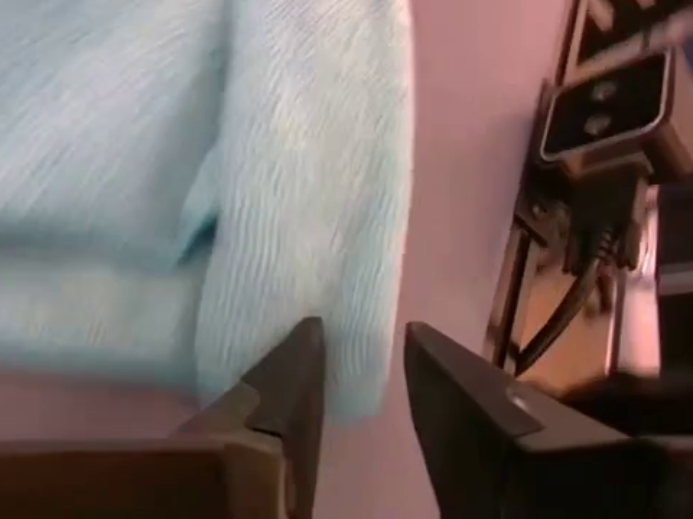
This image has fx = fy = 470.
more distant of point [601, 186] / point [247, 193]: point [601, 186]
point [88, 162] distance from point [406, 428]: 11 cm
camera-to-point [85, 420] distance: 10 cm
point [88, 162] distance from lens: 10 cm
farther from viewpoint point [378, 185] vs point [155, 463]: point [378, 185]
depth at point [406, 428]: 15 cm
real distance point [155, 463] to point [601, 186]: 20 cm
